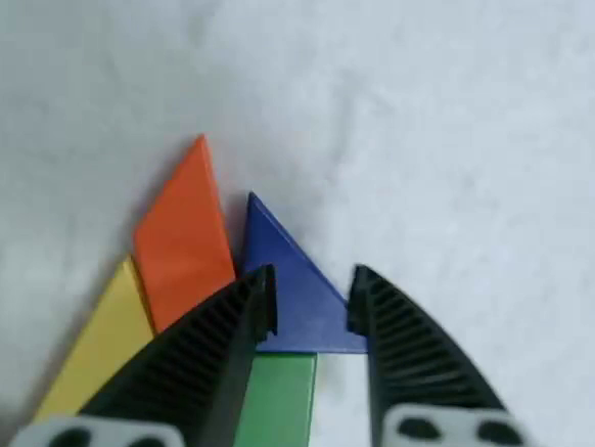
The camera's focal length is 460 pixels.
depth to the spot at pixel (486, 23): 14 centimetres
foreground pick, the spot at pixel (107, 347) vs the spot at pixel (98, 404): The spot at pixel (98, 404)
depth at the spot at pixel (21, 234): 13 centimetres
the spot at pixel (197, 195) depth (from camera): 13 centimetres
